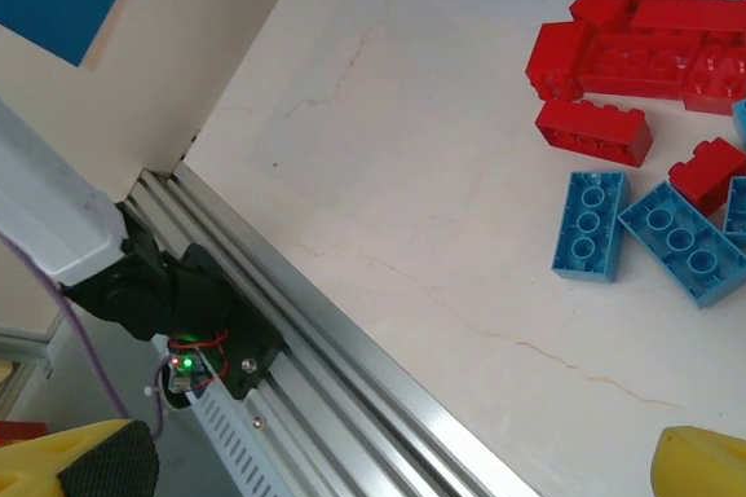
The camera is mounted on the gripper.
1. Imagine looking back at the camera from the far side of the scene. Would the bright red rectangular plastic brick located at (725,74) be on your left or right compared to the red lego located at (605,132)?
left
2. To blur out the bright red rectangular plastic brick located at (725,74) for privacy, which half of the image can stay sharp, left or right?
left
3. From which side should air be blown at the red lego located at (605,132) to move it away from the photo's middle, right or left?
left
